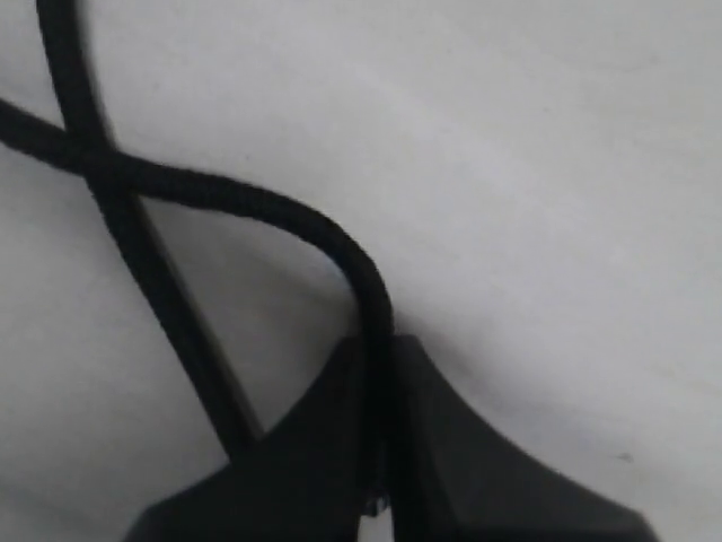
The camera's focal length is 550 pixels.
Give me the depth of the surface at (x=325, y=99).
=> It's 0.119 m away.
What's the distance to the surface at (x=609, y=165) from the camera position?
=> About 0.132 m.
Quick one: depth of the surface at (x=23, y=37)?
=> Estimated at 0.107 m.
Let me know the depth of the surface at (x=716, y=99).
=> Around 0.136 m.
